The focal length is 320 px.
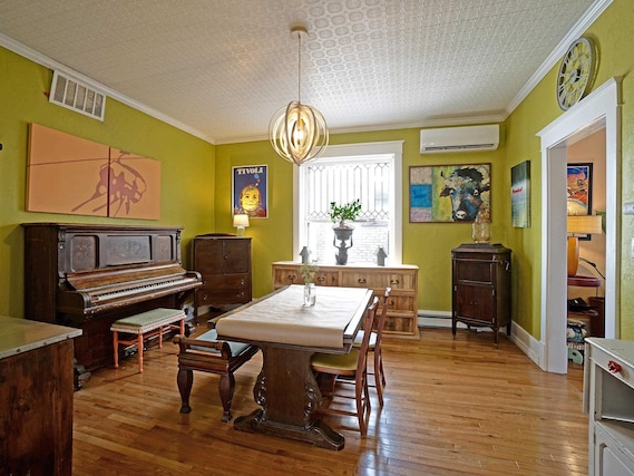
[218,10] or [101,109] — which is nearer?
[218,10]

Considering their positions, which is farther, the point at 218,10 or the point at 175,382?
the point at 175,382

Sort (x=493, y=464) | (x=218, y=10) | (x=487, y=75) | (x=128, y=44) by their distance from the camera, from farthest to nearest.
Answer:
(x=487, y=75)
(x=128, y=44)
(x=218, y=10)
(x=493, y=464)

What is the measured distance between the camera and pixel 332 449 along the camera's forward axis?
1877 millimetres

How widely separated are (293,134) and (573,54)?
2.26m

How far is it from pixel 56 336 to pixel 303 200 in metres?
3.89

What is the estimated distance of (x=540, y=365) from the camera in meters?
3.07

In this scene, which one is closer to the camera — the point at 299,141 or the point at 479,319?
the point at 299,141

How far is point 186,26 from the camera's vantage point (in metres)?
2.37

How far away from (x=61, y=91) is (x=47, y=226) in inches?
52.8

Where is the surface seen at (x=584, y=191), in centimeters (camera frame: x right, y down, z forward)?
(322, -57, 390)

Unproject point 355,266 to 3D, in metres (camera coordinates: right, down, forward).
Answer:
(0.50, 0.38, 4.15)

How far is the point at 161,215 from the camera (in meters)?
4.16

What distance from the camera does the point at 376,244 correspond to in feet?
15.5

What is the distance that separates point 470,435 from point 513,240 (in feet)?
8.74

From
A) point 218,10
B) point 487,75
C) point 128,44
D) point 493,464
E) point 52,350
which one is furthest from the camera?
point 487,75

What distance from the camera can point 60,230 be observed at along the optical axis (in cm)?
255

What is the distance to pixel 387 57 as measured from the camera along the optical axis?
111 inches

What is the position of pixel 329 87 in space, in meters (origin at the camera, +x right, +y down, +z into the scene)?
(0.13, -1.61, 3.39)

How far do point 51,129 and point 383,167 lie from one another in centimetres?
386

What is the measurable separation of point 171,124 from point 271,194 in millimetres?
1702

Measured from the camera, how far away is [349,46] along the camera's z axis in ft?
8.64

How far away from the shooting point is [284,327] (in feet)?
6.30
